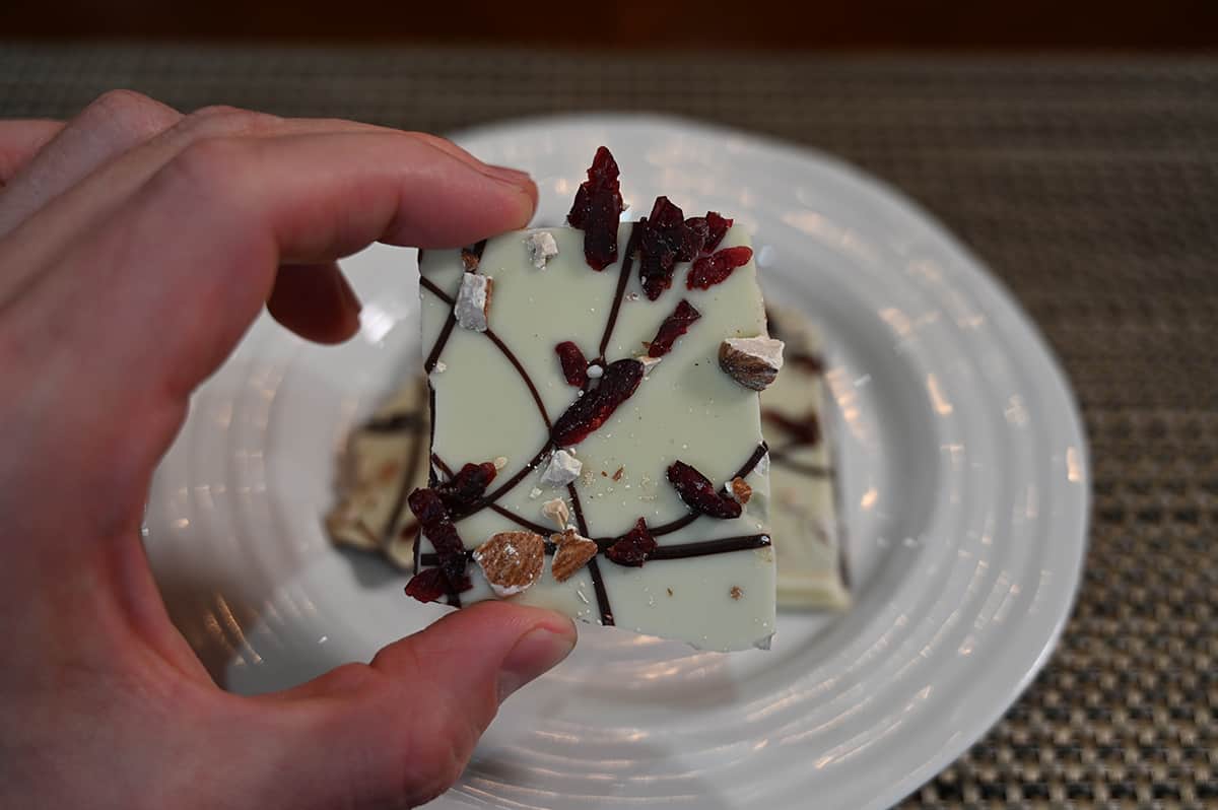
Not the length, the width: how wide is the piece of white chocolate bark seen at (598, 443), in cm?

5.7 cm

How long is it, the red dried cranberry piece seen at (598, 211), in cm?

1.8 cm

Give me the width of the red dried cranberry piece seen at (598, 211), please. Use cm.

0.8 cm

